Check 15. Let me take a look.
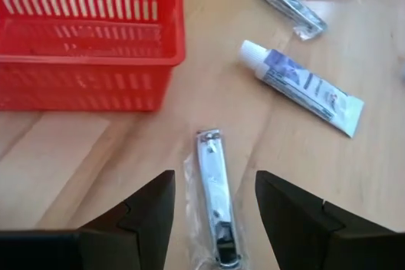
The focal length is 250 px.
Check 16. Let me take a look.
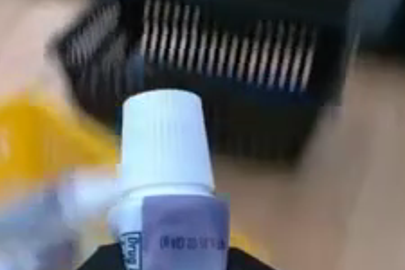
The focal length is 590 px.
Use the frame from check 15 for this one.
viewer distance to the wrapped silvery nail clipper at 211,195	6 inches
